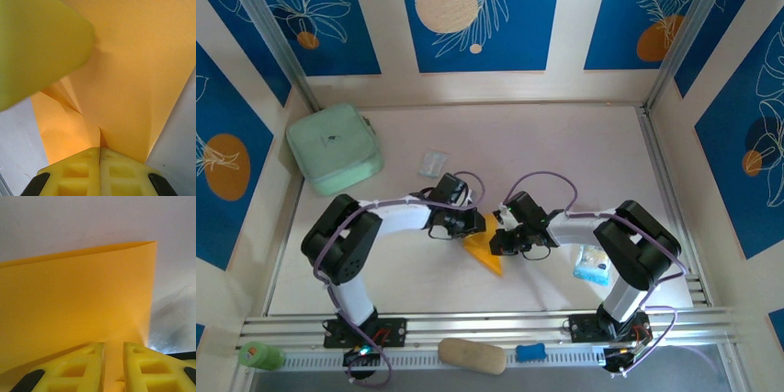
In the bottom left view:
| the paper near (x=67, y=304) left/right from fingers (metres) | left: 0.023 |
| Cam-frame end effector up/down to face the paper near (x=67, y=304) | up |
